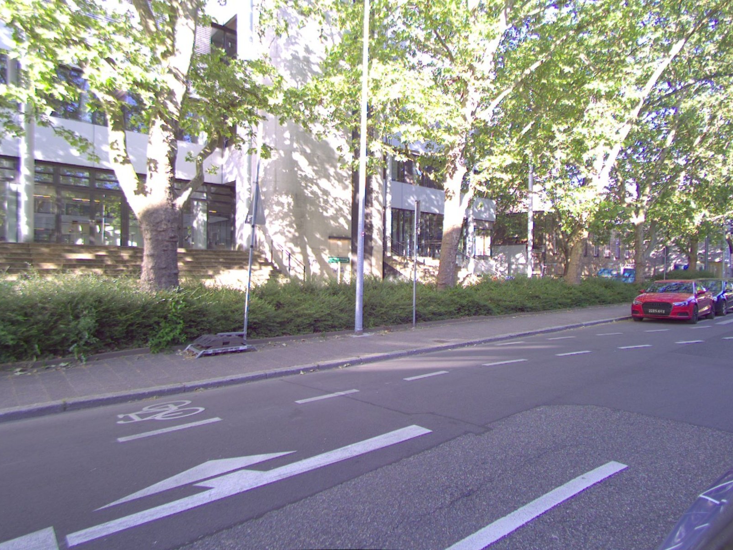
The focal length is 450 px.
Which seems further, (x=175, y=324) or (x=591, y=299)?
(x=591, y=299)

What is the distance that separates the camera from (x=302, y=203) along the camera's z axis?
63.1 ft

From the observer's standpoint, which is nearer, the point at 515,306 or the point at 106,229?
the point at 515,306

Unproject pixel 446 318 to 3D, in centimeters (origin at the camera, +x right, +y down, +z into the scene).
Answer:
(227, 119, 1298)

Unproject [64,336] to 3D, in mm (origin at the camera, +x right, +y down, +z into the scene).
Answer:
(-4641, 913, 6828)

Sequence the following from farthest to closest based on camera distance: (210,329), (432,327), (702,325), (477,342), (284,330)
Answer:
(702,325) → (432,327) → (477,342) → (284,330) → (210,329)

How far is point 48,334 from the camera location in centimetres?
672

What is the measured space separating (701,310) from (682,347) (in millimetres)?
7336

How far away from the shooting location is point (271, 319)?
30.8 feet

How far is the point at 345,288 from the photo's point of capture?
12.4 meters

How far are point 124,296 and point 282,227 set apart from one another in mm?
11497

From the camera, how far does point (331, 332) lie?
10.2 meters

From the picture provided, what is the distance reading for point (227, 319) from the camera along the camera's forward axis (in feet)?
28.8

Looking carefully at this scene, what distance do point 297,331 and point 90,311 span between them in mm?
3974

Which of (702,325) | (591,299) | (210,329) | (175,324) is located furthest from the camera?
(591,299)

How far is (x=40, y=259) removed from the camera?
12.9 m

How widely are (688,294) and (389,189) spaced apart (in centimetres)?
1375

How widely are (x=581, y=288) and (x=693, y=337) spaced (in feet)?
27.3

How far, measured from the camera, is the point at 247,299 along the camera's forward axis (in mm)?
9482

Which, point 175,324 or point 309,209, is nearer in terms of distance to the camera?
point 175,324

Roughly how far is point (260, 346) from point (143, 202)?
339 centimetres

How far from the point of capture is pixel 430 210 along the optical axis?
32.3m

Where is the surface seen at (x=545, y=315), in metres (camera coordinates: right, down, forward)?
(6.05, 1.31, 15.66)
